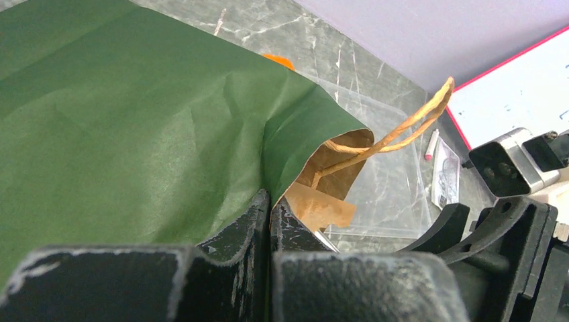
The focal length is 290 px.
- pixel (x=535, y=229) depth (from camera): 14.4 cm.
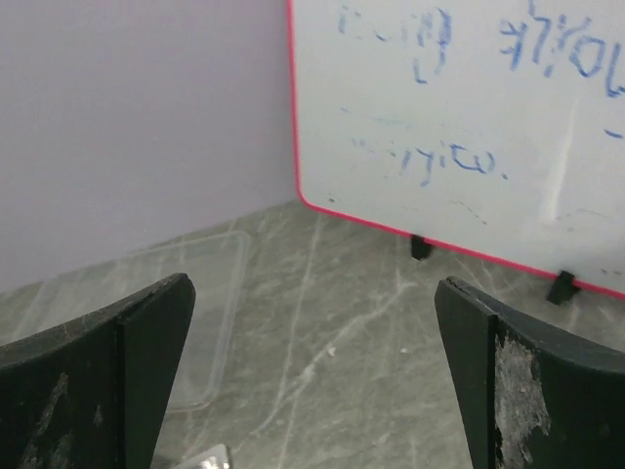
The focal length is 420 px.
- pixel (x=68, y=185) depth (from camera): 61.4 cm.
